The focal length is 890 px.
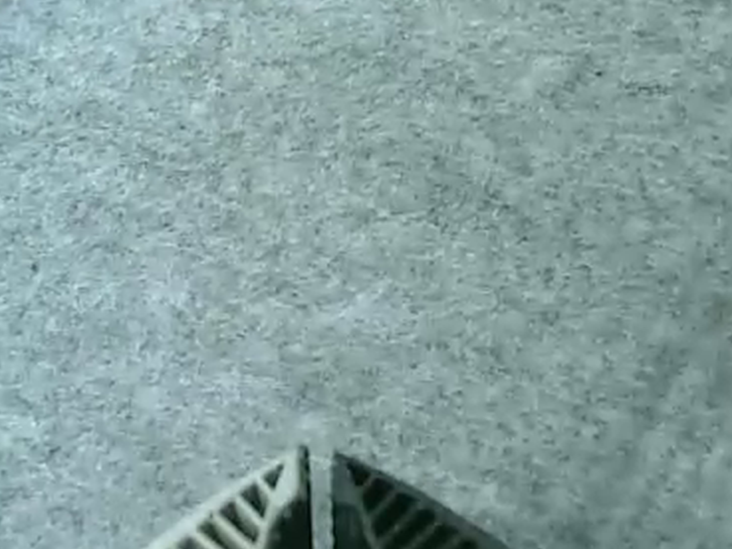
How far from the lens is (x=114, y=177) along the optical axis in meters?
0.237

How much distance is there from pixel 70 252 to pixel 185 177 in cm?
3.4

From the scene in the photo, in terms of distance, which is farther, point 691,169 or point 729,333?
point 691,169

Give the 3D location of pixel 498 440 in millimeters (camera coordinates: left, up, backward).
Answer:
(-28, -35, -184)

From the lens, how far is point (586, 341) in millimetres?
192

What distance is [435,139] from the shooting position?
226mm

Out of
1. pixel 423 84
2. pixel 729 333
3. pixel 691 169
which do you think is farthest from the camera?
pixel 423 84

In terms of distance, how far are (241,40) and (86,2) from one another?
5.3 cm

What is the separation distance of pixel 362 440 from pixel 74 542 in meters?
0.064

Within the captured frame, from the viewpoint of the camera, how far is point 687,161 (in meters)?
0.209

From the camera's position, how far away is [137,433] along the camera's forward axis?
200mm

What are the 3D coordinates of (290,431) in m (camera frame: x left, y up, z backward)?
(0.016, -0.034, -0.194)

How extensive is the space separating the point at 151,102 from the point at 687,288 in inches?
5.81

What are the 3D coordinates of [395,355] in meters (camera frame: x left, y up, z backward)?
(-0.007, -0.018, -0.199)

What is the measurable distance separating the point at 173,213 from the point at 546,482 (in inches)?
4.50

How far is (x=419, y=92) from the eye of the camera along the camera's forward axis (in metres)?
0.234

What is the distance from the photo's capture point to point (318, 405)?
19.6 centimetres

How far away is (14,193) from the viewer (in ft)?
0.788

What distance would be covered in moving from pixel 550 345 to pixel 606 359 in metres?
0.012

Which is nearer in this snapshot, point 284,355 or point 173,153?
point 284,355

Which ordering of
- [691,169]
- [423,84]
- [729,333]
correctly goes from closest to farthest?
[729,333]
[691,169]
[423,84]

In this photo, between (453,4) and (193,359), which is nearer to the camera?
(193,359)

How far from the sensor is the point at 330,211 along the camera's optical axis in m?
0.221
